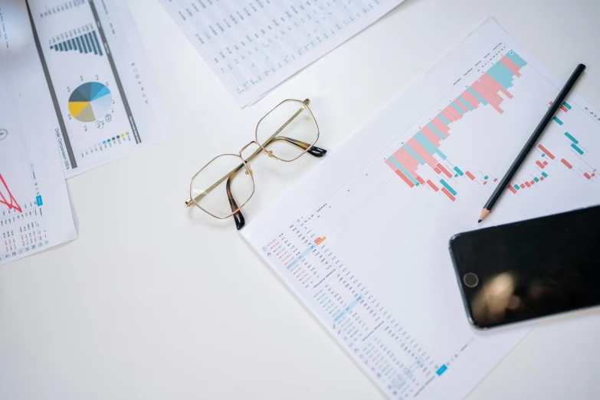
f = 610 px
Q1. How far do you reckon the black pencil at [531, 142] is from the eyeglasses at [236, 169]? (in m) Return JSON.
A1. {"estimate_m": 0.266}

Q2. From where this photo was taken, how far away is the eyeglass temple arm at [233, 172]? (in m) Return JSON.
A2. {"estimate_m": 0.554}

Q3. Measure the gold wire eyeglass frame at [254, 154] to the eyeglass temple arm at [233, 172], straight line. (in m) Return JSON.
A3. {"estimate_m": 0.026}

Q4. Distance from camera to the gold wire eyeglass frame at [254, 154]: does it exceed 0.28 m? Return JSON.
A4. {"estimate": true}

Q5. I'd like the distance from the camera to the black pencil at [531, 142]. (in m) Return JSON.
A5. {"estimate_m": 0.545}

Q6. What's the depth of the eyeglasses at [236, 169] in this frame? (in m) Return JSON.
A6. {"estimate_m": 0.554}

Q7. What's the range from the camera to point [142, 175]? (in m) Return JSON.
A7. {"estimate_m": 0.562}

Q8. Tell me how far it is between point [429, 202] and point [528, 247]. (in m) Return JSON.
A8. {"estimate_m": 0.091}

